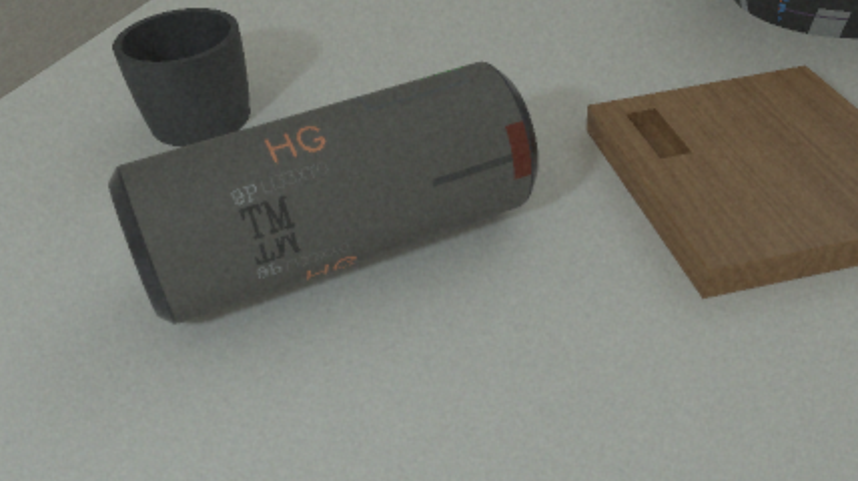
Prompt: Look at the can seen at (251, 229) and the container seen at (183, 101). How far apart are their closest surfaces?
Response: 64 mm

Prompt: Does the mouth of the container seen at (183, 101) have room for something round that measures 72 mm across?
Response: no

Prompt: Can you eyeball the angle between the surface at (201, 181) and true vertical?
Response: 66°

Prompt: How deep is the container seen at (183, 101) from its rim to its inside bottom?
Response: 37 mm

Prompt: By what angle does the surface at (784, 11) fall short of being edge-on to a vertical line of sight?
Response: 18°

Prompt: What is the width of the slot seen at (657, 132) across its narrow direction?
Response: 13 mm

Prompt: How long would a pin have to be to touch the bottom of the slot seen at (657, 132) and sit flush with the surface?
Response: 7 mm

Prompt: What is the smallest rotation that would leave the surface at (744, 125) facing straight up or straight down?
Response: 0°

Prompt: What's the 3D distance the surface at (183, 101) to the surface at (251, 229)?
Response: 117 mm

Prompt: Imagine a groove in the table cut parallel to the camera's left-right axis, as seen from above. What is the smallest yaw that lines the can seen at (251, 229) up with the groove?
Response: 24°

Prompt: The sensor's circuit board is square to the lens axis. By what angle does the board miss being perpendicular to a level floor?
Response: 39°

